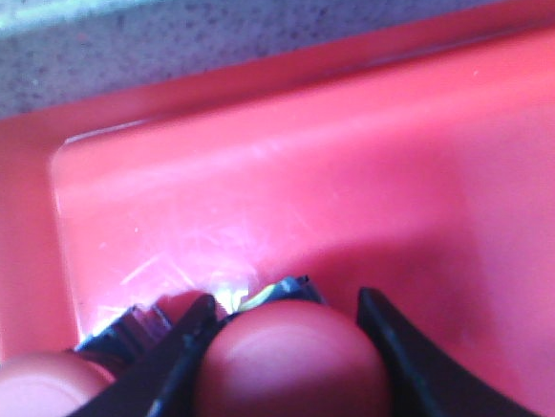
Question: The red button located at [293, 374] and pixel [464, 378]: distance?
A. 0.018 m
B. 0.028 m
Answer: B.

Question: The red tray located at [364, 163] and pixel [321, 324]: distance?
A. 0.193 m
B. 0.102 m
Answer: B.

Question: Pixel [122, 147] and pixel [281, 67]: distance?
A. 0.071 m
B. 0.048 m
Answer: A.

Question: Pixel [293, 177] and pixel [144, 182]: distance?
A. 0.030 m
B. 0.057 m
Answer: B.

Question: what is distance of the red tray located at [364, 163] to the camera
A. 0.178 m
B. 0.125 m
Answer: A.

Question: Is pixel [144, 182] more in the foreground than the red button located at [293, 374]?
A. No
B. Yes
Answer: A.

